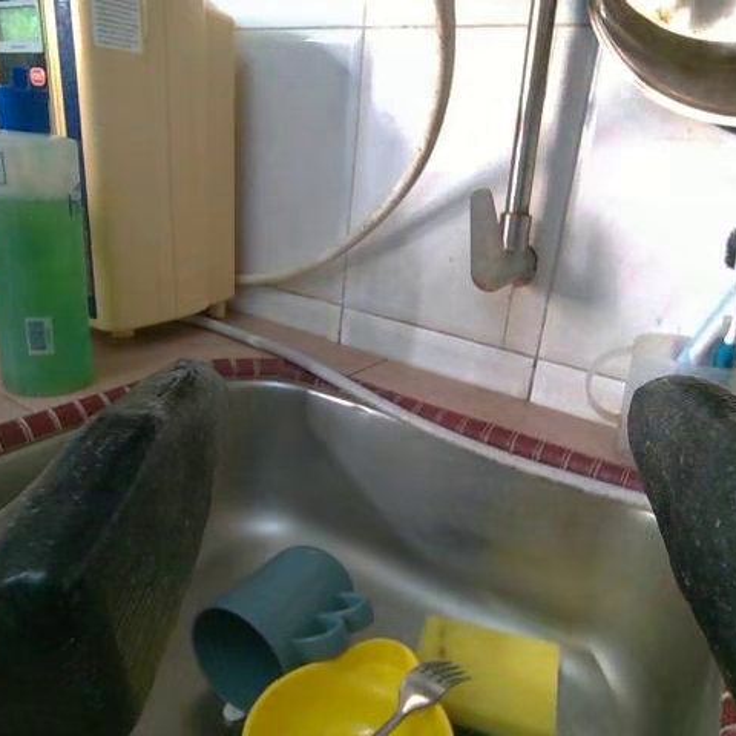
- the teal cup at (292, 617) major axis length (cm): 11.1
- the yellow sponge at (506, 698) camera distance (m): 0.381
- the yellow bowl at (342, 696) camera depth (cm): 35.0
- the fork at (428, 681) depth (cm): 34.3
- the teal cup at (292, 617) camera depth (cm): 37.5
